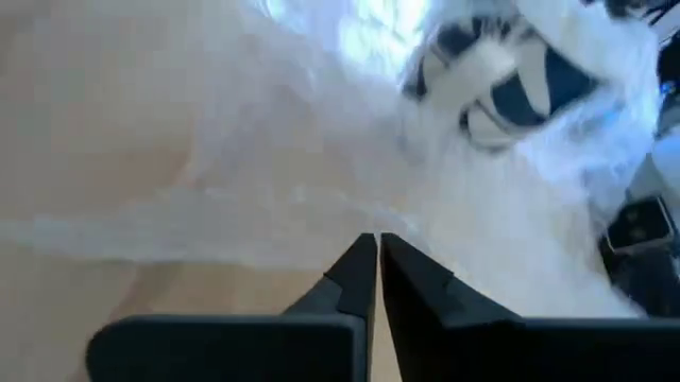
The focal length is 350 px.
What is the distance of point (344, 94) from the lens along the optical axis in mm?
236

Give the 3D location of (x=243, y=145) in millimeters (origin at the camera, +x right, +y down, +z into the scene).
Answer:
(-52, -26, 179)

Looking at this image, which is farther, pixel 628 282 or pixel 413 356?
pixel 628 282

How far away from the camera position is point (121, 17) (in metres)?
0.18

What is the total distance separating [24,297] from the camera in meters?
0.11

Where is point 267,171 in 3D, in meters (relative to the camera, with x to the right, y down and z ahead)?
(-0.039, -0.012, 0.178)

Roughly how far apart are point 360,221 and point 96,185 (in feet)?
0.40

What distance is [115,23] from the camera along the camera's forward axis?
0.18 m

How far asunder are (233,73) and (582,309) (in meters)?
0.28

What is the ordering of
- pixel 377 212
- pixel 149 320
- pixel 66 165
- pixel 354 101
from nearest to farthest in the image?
pixel 149 320
pixel 66 165
pixel 377 212
pixel 354 101

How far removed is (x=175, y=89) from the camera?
0.18 m

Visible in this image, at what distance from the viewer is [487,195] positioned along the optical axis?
0.26 meters

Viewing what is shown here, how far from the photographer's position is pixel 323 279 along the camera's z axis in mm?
75

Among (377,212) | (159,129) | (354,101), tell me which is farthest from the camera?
(354,101)

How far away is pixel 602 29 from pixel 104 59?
24.5cm

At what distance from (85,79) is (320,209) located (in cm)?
12.6

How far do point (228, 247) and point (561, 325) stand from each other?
0.448ft

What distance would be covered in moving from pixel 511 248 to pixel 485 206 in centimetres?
3.4

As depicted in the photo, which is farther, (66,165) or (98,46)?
(98,46)

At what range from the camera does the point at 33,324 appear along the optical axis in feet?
0.36

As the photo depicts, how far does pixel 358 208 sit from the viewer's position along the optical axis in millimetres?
194

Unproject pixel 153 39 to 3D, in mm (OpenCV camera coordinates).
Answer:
(-103, -84, 184)
